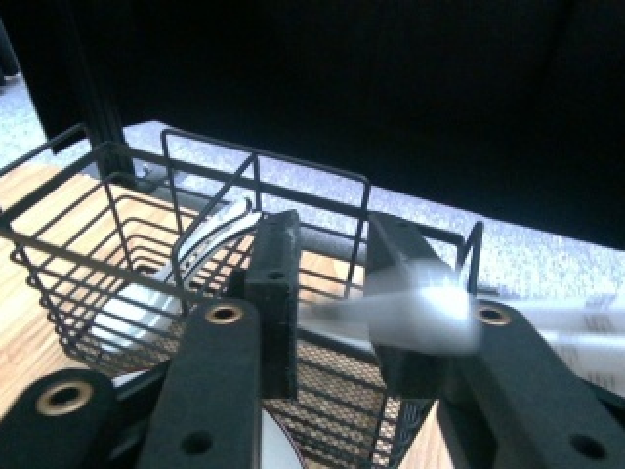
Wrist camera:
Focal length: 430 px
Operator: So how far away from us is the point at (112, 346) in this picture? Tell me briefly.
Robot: Looks like 0.243m.
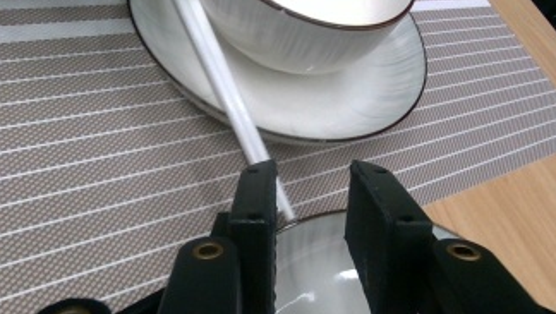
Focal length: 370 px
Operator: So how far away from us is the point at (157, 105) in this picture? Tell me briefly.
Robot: Looks like 0.199m.
